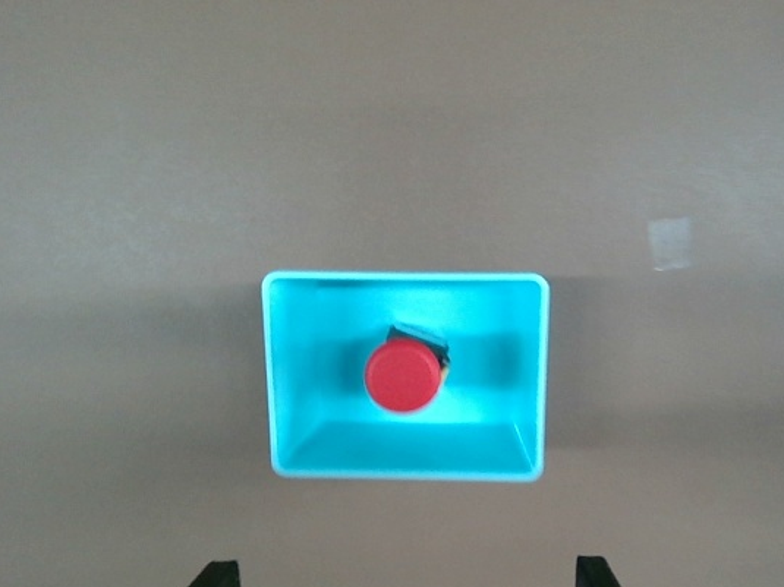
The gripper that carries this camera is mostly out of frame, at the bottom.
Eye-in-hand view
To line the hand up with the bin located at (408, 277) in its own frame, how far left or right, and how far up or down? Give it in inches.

left by 0.4; up by 3.6

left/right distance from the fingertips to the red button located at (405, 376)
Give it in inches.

left by 0.4

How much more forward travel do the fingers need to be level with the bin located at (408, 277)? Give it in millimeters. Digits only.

138

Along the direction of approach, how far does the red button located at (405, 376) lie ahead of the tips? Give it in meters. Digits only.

0.128

